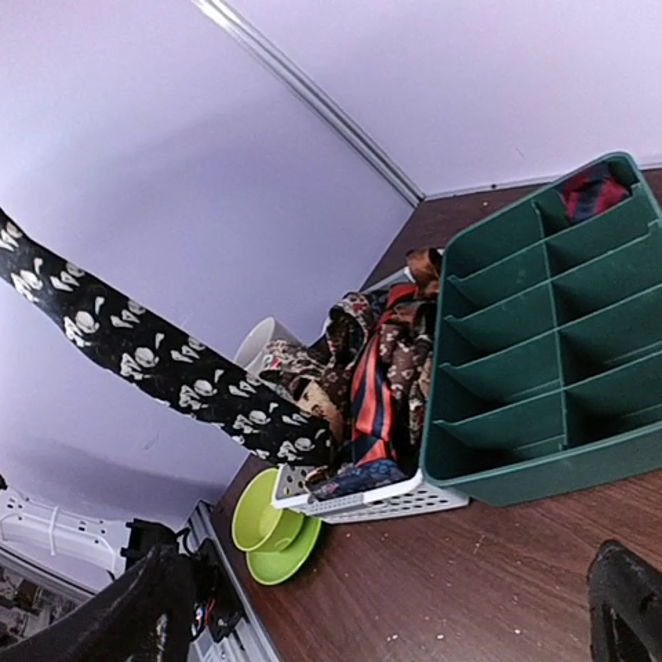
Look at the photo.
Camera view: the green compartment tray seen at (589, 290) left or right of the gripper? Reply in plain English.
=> Relative to my fingers, the green compartment tray seen at (589, 290) is on my right.
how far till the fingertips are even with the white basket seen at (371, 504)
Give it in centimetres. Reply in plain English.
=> The approach-axis offset between the TCP and the white basket seen at (371, 504) is 24.6 cm.
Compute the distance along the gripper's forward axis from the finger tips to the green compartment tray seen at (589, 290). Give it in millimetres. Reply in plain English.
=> Ignoring sideways offset, the green compartment tray seen at (589, 290) is ahead of the fingertips along the approach axis by 308 mm.
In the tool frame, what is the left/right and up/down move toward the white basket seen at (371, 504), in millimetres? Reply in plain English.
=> To line the gripper up with the white basket seen at (371, 504) in its own frame, it should move 11 mm left and 222 mm down.
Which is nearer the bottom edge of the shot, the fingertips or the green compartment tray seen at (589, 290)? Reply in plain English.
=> The fingertips are nearer the bottom of the shot than the green compartment tray seen at (589, 290).
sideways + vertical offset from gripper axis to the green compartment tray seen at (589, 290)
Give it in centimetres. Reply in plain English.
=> To center the green compartment tray seen at (589, 290) on the tool axis, the gripper moves 18.3 cm right and 3.8 cm down.
